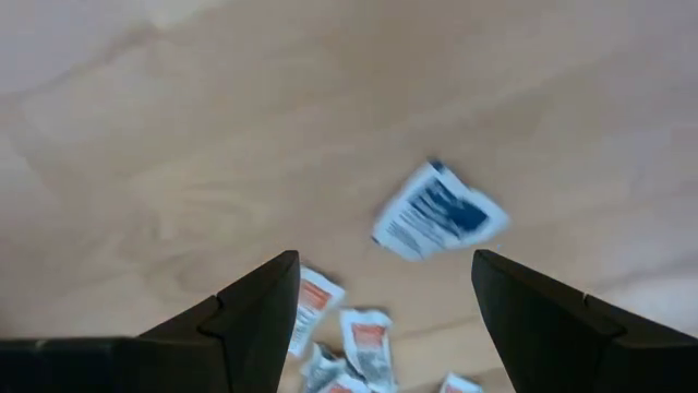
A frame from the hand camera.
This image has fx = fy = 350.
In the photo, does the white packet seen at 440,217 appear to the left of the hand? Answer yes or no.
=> no
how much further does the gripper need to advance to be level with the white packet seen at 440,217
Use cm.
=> around 5.8 cm
